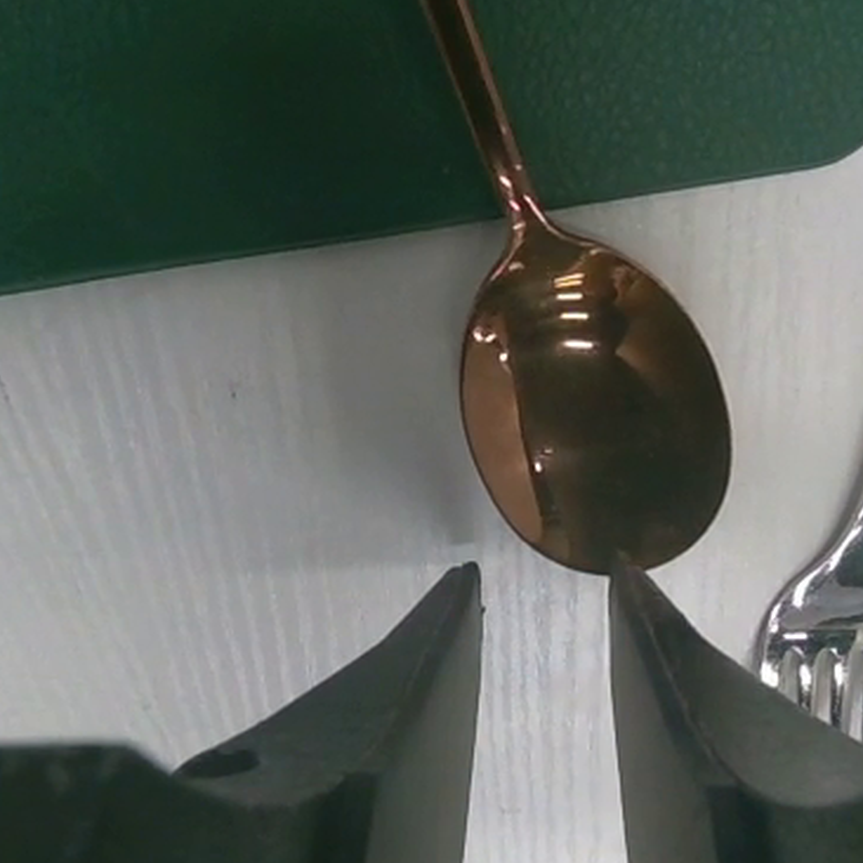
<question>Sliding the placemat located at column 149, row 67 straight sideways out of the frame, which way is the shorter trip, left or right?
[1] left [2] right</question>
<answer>1</answer>
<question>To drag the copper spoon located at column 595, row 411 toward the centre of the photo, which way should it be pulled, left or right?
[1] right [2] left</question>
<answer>2</answer>
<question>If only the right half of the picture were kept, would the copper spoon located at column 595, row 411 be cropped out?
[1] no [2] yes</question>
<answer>1</answer>
